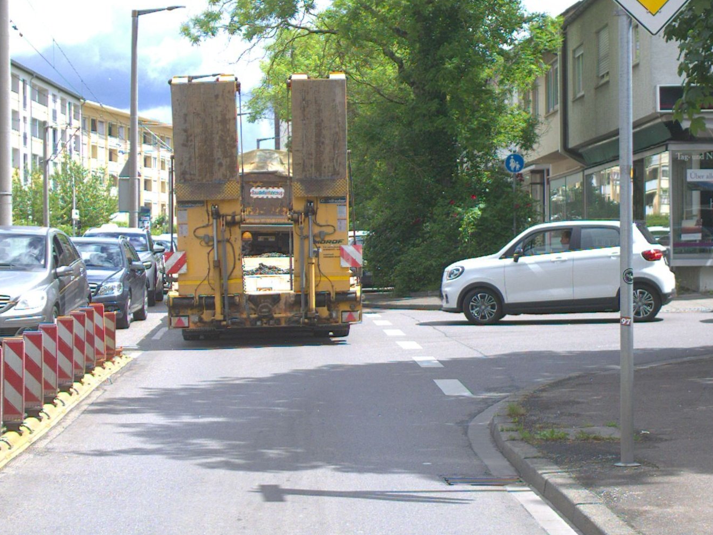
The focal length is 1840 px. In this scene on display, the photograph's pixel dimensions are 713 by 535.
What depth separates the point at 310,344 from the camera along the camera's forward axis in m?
24.6

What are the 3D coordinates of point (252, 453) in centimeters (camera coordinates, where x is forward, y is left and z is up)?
(1264, 72, -127)

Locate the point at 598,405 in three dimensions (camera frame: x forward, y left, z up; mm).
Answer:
(14913, -1952, -1108)

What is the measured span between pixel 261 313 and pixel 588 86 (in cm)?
2354

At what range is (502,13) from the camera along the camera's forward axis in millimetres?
37296

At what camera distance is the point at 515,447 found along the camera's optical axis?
13.0 m

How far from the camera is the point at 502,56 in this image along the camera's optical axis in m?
39.3

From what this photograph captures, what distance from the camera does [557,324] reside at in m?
28.3

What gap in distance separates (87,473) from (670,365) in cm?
974

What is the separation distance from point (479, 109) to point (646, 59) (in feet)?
13.4

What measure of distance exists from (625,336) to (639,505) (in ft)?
50.8

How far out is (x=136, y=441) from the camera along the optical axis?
43.4ft

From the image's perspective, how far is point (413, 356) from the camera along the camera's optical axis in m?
21.8

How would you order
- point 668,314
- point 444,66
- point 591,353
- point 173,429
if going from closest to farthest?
1. point 173,429
2. point 591,353
3. point 668,314
4. point 444,66

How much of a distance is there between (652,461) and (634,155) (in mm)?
29241

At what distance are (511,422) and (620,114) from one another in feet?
89.9

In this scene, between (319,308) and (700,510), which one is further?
(319,308)

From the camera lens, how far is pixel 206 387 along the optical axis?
17.8 metres

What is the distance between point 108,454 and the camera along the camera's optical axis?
12.4 meters

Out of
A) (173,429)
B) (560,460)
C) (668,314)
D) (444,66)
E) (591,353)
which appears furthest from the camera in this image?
(444,66)

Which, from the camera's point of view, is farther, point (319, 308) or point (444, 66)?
point (444, 66)

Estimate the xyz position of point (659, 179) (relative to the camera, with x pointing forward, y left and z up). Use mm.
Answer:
(42034, -6878, 1982)

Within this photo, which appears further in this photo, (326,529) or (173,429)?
(173,429)
